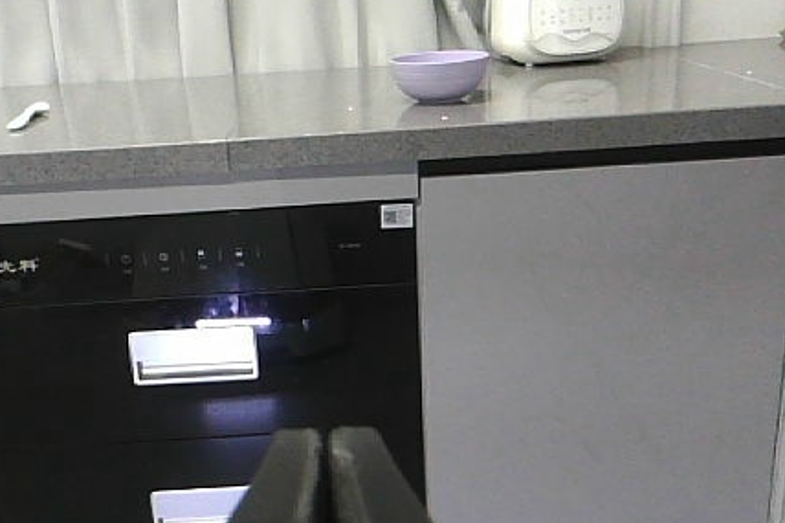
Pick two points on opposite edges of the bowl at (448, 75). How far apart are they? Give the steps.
Physical size ≈ 11.7 cm
Edge pixels: (394, 80), (484, 73)
Apparent size = √((484 - 394)² + (80 - 73)²) = 90 px
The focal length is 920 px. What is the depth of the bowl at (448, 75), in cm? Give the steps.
Depth = focal length × physical size / apparent size = 920 × 11.7 / 90 = 119.6 cm
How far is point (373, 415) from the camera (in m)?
1.227
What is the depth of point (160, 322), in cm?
118.2
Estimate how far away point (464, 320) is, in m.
1.174
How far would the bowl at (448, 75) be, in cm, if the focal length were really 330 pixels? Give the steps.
Depth = focal length × physical size / apparent size = 330 × 11.7 / 90 = 42.9 cm
